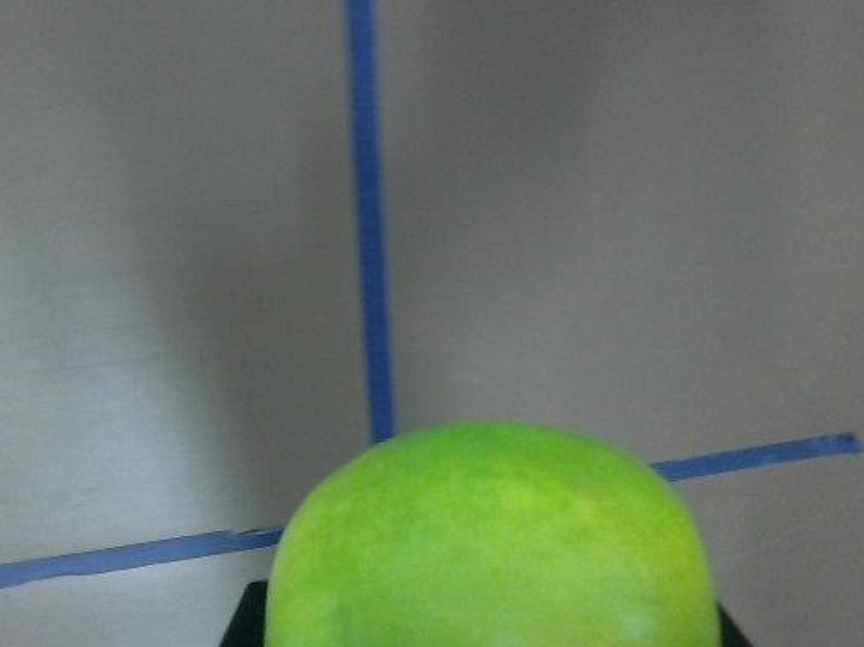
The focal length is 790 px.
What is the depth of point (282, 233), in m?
0.276
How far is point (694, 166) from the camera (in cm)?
29.0
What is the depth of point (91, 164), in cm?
26.1
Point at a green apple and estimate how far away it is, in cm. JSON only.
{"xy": [489, 577], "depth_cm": 11.9}
